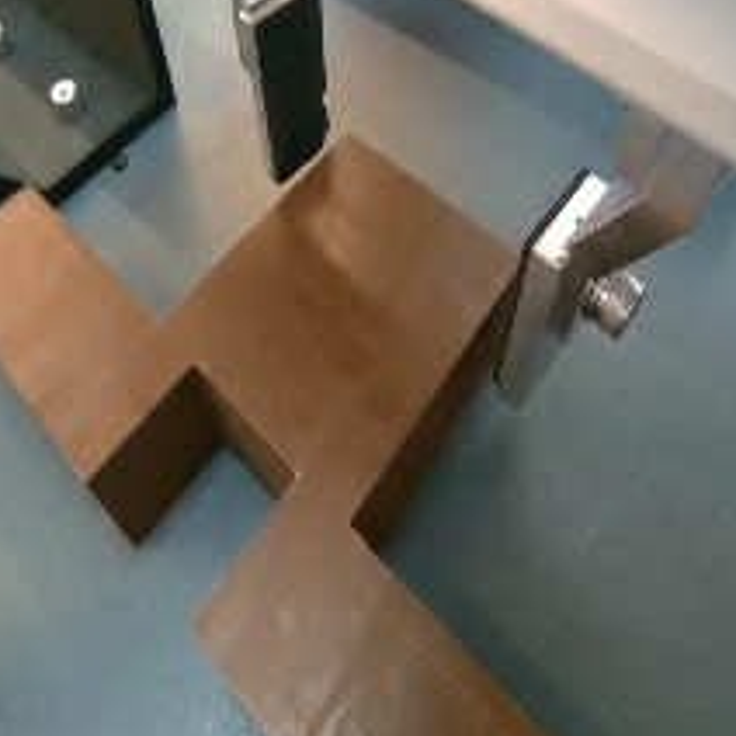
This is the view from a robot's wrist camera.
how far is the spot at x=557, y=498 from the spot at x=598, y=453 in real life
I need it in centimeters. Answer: It comes to 1.7 cm.
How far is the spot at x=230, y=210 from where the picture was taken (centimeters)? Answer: 18.9 cm from the camera.
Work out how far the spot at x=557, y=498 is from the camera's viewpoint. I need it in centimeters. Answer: It's about 14.2 cm away.
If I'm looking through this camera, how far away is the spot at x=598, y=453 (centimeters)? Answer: About 14.8 cm.
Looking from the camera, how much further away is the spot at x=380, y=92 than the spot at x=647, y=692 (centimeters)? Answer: Roughly 9.3 cm.
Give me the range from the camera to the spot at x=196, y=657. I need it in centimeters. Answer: That's 12.7 cm.
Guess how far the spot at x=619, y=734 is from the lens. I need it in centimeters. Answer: Roughly 11.9 cm from the viewpoint.
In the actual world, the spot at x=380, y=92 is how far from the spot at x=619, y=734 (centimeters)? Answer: 18.0 cm
